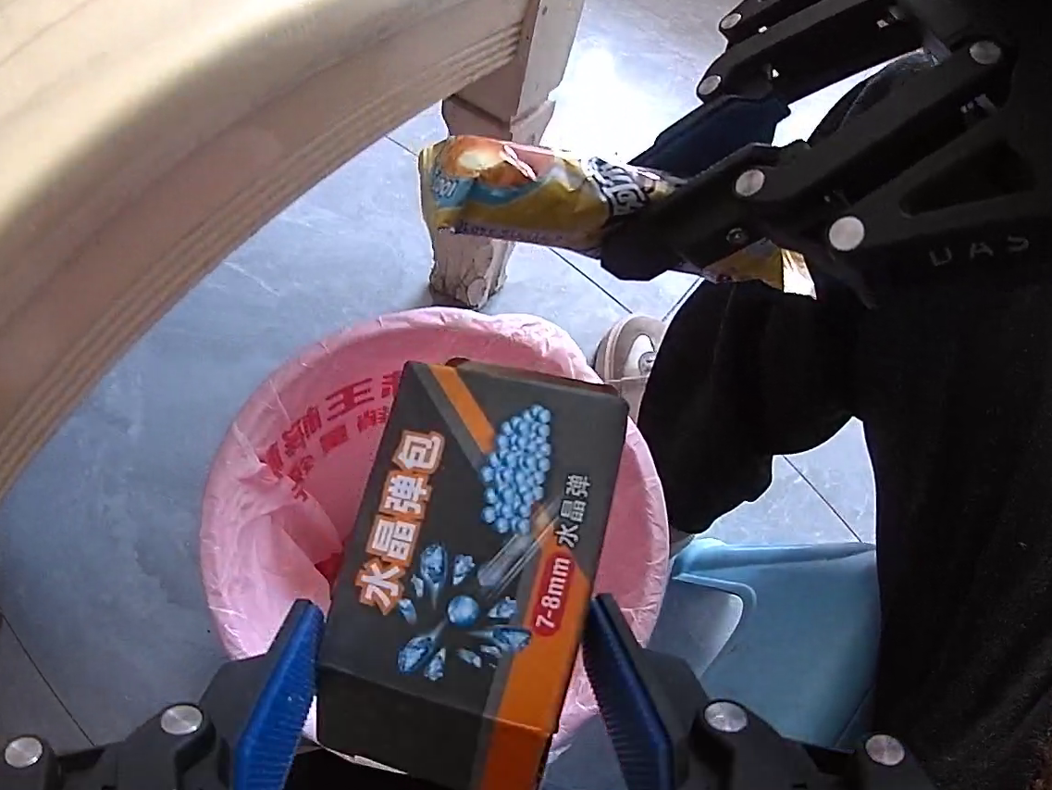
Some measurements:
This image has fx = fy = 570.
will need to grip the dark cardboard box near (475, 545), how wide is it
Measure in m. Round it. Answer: 0.05 m.
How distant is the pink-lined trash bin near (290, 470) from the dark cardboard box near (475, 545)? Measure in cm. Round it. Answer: 29 cm.
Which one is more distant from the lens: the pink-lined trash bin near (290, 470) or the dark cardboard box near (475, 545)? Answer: The pink-lined trash bin.
